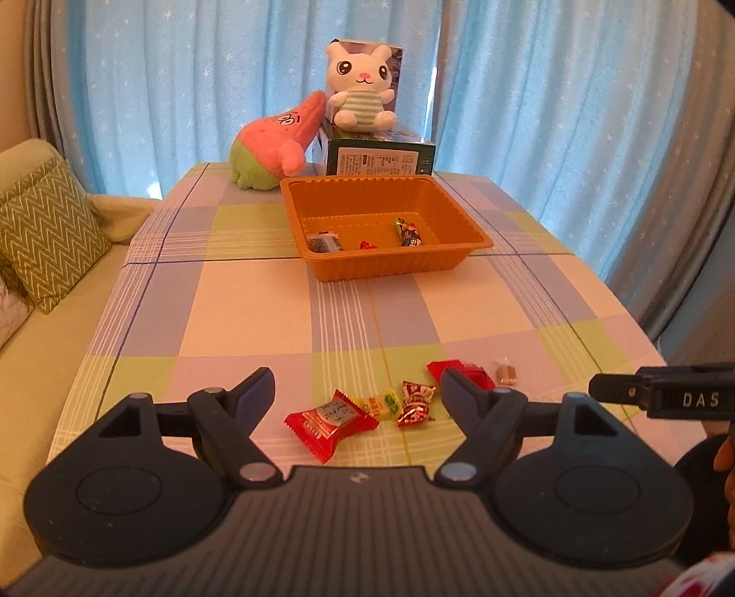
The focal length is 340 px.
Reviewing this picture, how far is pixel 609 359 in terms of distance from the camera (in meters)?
0.38

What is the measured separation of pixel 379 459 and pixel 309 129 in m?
0.61

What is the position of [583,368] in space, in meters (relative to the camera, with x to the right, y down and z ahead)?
(0.288, 0.101, 0.364)

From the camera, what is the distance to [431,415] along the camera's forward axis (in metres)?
0.30

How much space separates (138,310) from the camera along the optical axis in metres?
0.36

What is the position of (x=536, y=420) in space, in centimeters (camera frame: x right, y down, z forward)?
(5.1, 3.7, 8.3)

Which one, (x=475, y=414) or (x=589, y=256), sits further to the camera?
(x=589, y=256)

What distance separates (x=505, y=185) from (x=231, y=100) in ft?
2.74

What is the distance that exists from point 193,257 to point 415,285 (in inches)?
12.37

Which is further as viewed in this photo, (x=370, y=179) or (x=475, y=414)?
(x=370, y=179)

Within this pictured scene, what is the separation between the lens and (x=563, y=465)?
54 mm

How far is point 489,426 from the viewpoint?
0.07m

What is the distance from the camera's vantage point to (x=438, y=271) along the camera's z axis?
19.30 inches

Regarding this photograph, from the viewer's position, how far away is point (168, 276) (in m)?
0.41

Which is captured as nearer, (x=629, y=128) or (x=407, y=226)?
(x=407, y=226)

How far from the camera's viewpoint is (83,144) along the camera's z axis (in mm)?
906

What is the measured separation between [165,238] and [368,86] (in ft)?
1.41

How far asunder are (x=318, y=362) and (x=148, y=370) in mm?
181

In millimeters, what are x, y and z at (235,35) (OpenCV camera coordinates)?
(-328, -680, 683)

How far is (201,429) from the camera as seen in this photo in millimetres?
75

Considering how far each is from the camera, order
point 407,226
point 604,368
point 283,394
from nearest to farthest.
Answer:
1. point 283,394
2. point 604,368
3. point 407,226

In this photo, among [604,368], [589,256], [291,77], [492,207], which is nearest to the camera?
[604,368]

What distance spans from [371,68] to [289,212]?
0.32m
